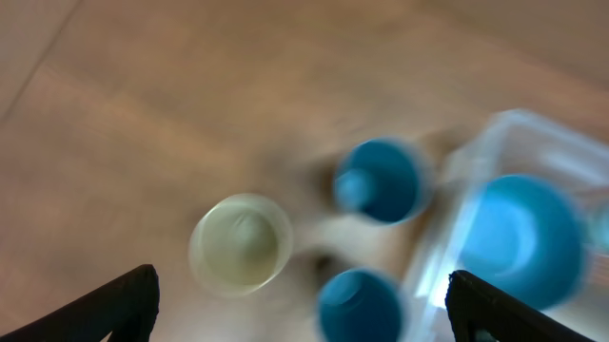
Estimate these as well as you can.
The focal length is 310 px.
How far should the end effector advance along its axis to be level with the small blue cup near (382, 177) in centimetres? Answer in JSON.
Answer:
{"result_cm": 31.5}
Is the container near (525, 145) inside 50cm of the manipulator's finger tips? Answer in JSON.
Answer:
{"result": true}
Give the horizontal offset in the image from the fingertips to the small blue cup near (382, 177). Report lengths in centimetres. Answer in JSON. Positive means right.
Answer:
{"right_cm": 10.6}
